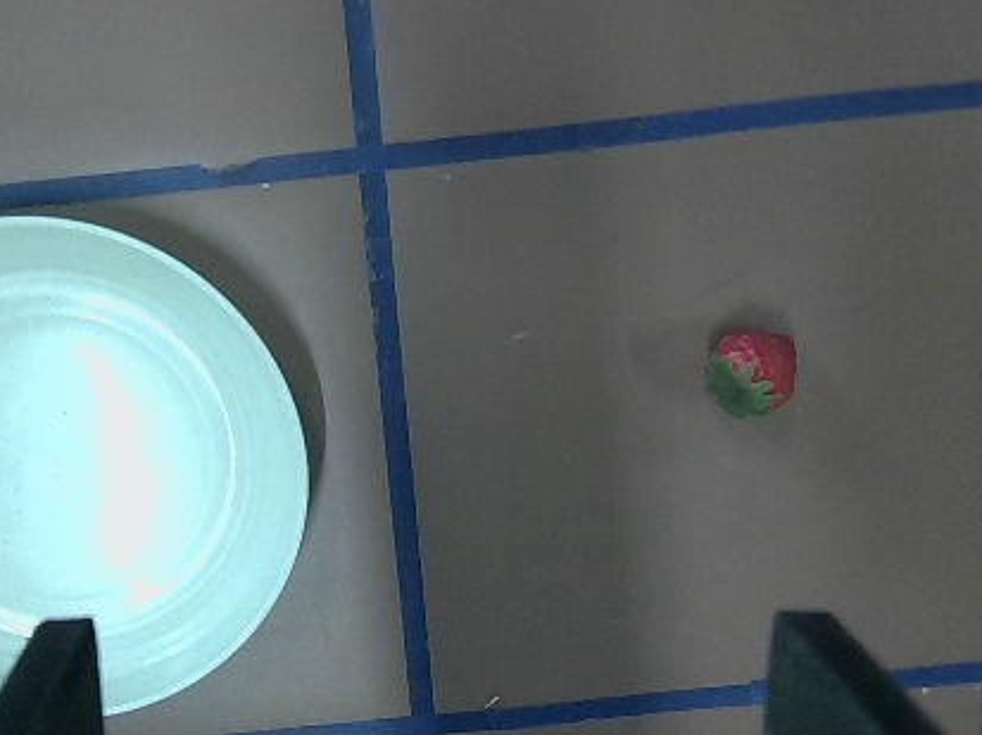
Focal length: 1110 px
Question: Does the red strawberry lie left or right of the jaws?
Answer: Right.

Question: What is the remaining forward travel for the fingers to reach the red strawberry? In inches, please.
Answer: About 9.9 inches.

